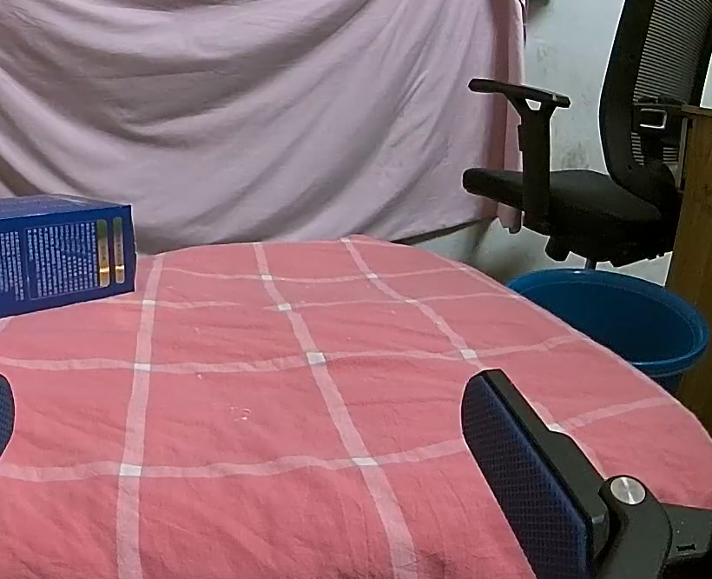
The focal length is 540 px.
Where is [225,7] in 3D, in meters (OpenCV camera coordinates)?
(-0.284, -0.656, 1.092)

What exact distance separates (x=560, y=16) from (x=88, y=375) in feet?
5.305

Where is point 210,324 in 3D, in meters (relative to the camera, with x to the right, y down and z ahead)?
(-0.100, 0.026, 0.362)

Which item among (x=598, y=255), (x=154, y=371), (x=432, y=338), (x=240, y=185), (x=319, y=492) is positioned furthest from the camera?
(x=240, y=185)

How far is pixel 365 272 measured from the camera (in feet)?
1.765

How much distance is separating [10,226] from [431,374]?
297mm

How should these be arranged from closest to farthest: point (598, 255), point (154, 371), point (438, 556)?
point (438, 556) < point (154, 371) < point (598, 255)

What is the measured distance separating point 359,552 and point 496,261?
149.5cm

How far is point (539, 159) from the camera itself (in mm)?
933

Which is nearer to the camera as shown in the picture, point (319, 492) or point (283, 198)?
point (319, 492)

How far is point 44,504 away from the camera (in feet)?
0.596

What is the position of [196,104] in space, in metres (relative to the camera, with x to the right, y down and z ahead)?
(-0.366, -0.434, 1.158)

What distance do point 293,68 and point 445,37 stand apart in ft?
1.425

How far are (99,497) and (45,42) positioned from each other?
3.832 feet

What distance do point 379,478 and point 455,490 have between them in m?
0.034

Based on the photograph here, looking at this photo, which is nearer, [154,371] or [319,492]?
[319,492]

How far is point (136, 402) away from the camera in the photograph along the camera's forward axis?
0.853 ft

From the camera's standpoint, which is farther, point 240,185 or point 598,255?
point 240,185

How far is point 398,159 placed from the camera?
1.378 m

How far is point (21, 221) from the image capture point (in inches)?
12.44

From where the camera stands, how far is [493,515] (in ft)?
0.676

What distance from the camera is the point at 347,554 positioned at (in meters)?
0.187

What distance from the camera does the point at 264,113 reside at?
122.9 cm
